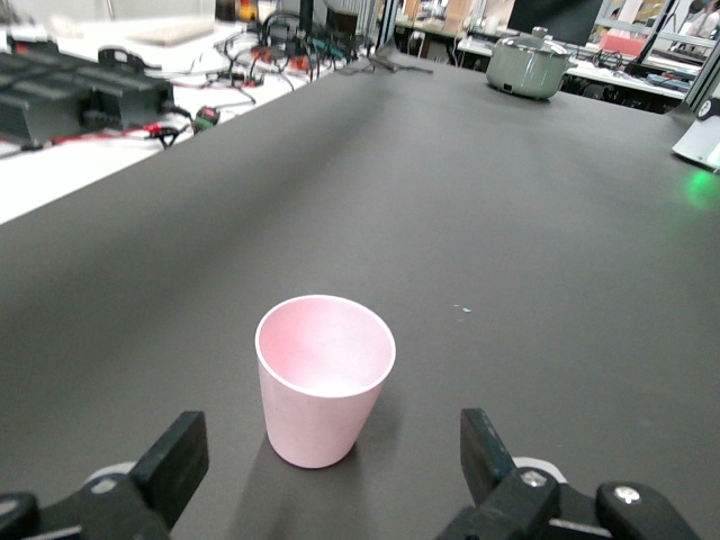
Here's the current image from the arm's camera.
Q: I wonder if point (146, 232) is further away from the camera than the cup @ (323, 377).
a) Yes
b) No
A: a)
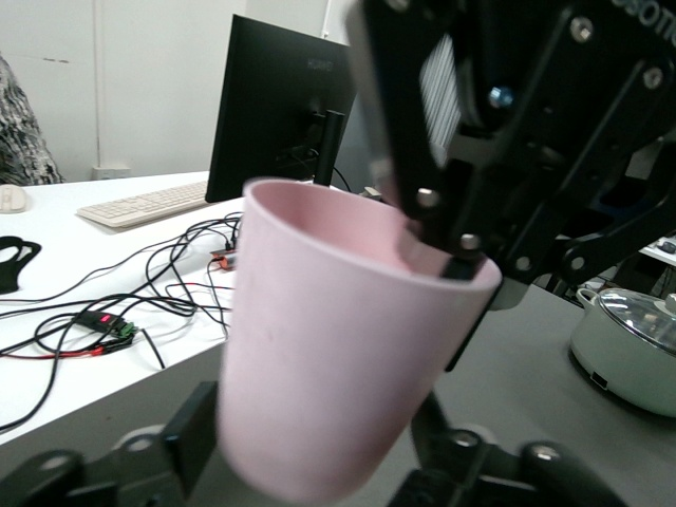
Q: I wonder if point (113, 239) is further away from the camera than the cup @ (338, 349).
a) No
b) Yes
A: b)
